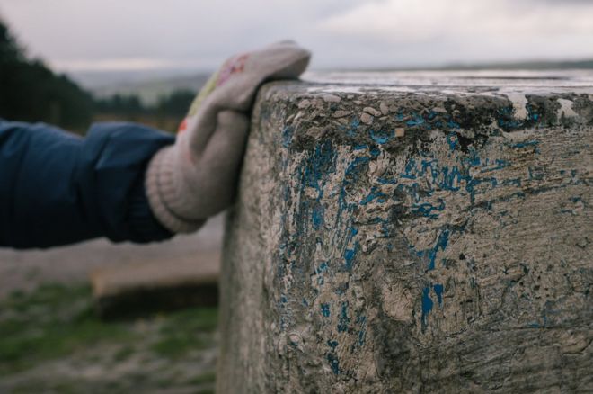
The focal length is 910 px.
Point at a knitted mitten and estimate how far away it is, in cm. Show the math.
Location: (215, 138)
Endpoints: (163, 223), (283, 41)
Span in the image = √((283 − 163)² + (223 − 41)²) = 218 px
Physical span ≈ 17.0 cm
Depth = focal length × physical span ÷ span in the image = 910 × 17.0 ÷ 218 = 71.0 cm
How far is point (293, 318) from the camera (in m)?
0.556
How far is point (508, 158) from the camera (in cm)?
55.1
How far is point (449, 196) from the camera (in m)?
0.547
